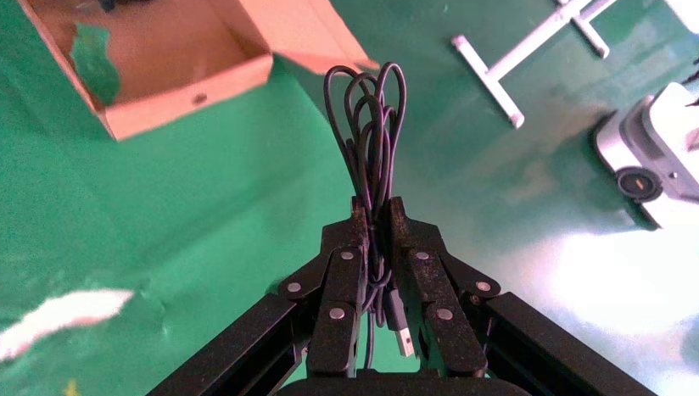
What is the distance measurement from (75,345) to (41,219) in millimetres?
116

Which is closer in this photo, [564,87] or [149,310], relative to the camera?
[149,310]

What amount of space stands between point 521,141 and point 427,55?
20.0 centimetres

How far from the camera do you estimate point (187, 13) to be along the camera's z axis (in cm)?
45.2

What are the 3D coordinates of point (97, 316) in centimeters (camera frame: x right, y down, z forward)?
(-21.8, 10.3, 31.7)

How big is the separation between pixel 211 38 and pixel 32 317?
343 mm

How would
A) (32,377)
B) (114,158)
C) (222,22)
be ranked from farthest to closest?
(222,22), (114,158), (32,377)

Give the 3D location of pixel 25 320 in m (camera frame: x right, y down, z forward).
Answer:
(-0.265, 0.100, 0.301)

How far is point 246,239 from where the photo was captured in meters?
0.38

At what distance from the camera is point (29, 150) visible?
344mm

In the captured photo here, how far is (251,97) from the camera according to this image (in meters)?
0.44

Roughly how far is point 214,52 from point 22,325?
1.094ft

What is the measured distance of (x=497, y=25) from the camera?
2.171 feet

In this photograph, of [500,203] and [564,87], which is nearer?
[500,203]

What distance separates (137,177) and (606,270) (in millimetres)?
645

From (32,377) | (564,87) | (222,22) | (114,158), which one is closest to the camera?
(32,377)

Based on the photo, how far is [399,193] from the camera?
470 millimetres

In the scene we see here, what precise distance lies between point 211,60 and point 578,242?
0.57 m

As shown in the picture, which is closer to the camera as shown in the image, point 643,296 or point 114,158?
point 114,158

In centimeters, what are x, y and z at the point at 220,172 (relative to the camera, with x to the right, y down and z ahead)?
(-13.8, -2.7, 39.5)

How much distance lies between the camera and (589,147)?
64.1 cm

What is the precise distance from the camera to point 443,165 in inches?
20.11

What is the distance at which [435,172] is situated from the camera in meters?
0.50
